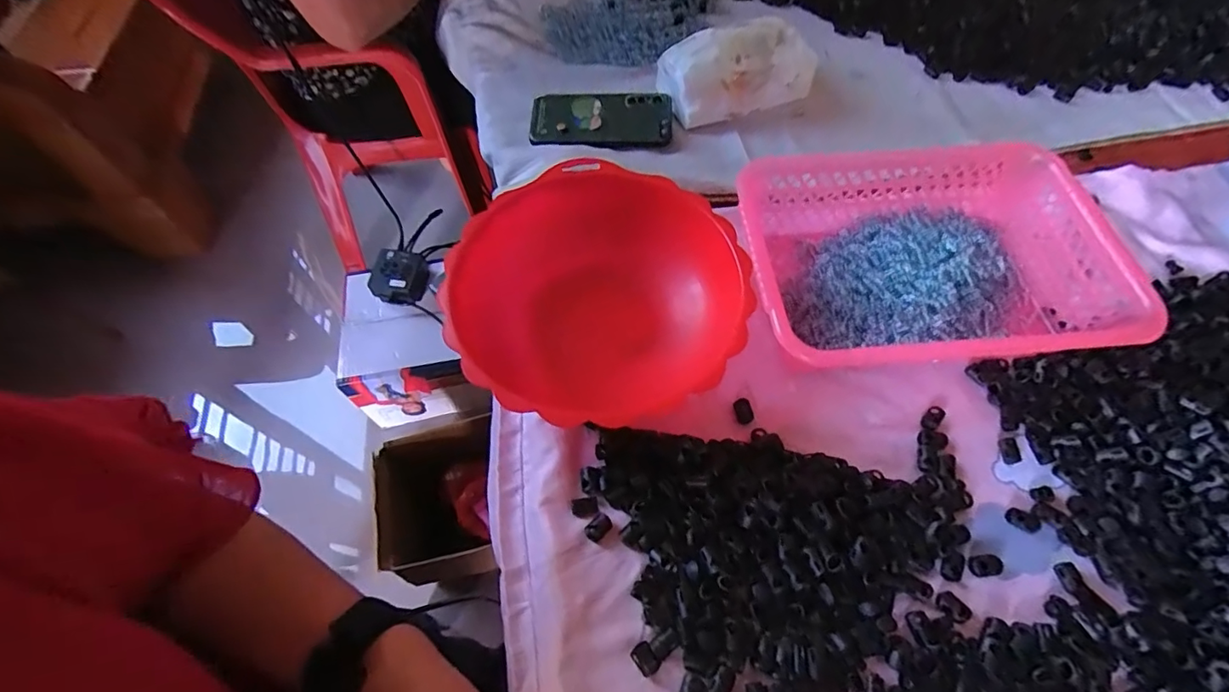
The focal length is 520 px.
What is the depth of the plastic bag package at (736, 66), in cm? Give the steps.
Edges: (657, 90), (811, 47)
Physical size ≈ 18.5 cm
Size in the image = √((811 - 657)² + (90 - 47)²) = 160 px
Distance from the camera = focal length · physical size / size in the image = 520 · 18.5 / 160 = 60.1 cm
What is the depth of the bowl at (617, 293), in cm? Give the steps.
Edges: (439, 291), (754, 291)
Physical size ≈ 28.3 cm
Size in the image = 754 - 439 = 315 px
Distance from the camera = focal length · physical size / size in the image = 520 · 28.3 / 315 = 46.7 cm
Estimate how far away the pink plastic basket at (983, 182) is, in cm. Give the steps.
Edges: (756, 282), (1135, 258)
Physical size ≈ 34.2 cm
Size in the image = √((1135 - 756)² + (282 - 258)²) = 380 px
Distance from the camera = focal length · physical size / size in the image = 520 · 34.2 / 380 = 46.8 cm
